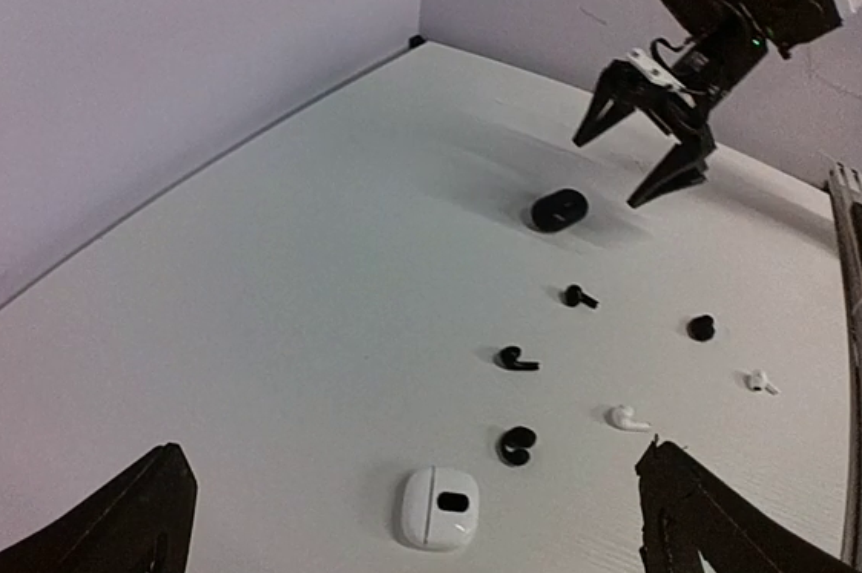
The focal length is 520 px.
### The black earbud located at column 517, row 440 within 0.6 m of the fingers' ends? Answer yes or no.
Yes.

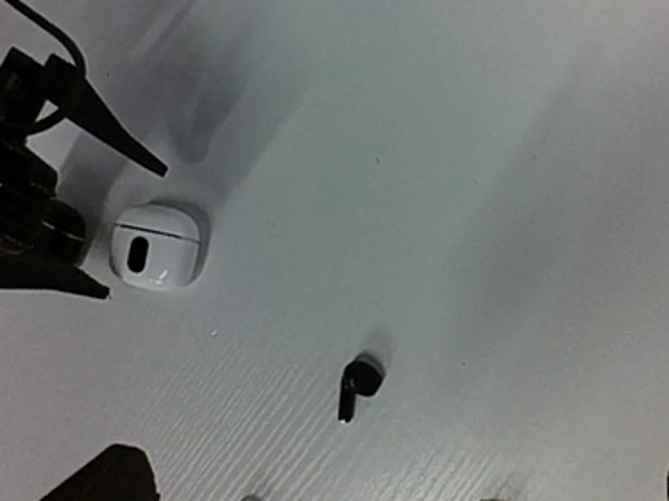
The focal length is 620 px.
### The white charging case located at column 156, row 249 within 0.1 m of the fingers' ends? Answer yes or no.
No.

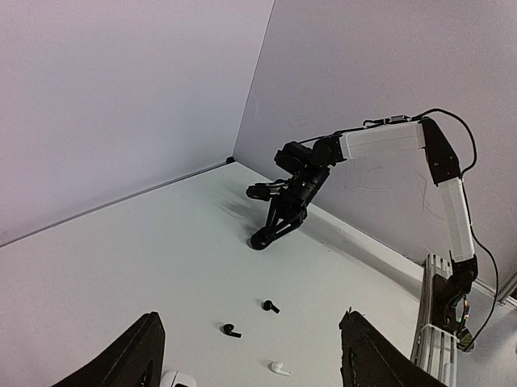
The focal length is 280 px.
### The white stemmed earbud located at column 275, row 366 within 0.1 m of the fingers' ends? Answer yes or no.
No.

